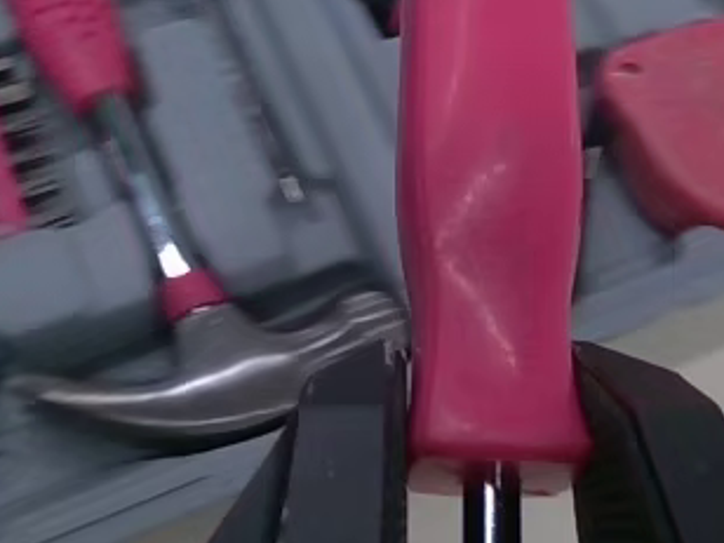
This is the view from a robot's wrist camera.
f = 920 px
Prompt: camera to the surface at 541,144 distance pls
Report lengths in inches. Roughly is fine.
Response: approx. 4 in

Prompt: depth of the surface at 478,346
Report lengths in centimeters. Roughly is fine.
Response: approx. 9 cm

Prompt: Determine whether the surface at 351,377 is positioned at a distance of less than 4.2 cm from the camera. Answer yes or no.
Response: no

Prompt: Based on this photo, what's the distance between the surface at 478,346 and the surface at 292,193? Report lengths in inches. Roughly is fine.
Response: approx. 5 in

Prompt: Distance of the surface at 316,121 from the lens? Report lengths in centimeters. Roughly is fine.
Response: approx. 20 cm

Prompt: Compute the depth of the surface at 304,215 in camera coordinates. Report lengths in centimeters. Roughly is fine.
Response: approx. 20 cm

